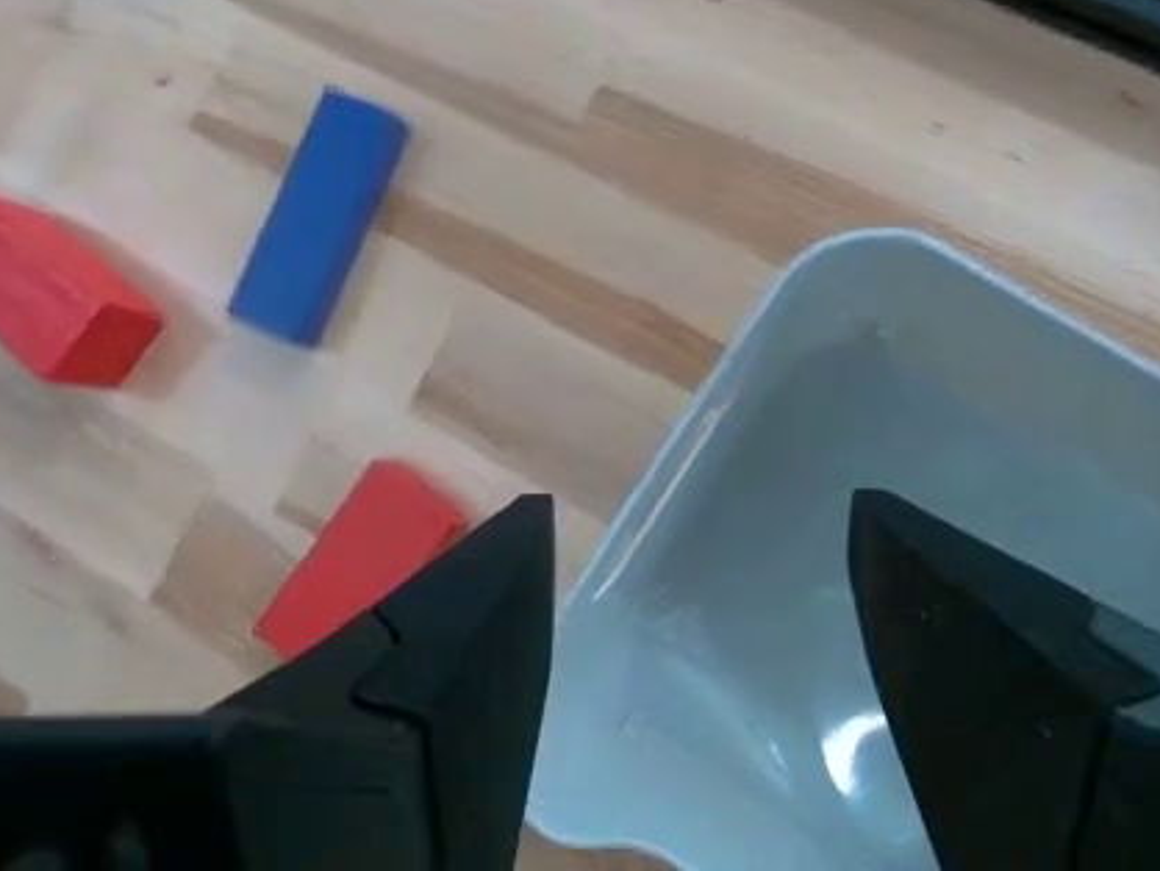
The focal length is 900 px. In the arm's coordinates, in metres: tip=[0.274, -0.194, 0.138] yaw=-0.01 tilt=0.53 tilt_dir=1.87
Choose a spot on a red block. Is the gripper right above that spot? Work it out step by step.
Red block: pixel (4, 256)
Going straight down, the gripper lands at: (760, 516)
Offset right in the image ≈ -0.216 m
Offset up in the image ≈ 0.075 m
Image right, in the arm's axes = (cos(yaw), sin(yaw)) = (cos(-0.01), sin(-0.01)) = (1.000, -0.010)
Image up, in the arm's axes = (-sin(yaw), cos(yaw)) = (0.010, 1.000)
Move = offset right × image right + offset up × image up = -0.216 × (1.000, -0.010) + 0.075 × (0.010, 1.000) = (-0.215, 0.077) m
New position = tip + move = (0.274, -0.194) + (-0.215, 0.077) = (0.059, -0.117) m
Length of the move = √((-0.215)² + 0.077²) = 0.228 m
Lined up (within 0.02 m)? 0.228 ≥ 0.02, so no
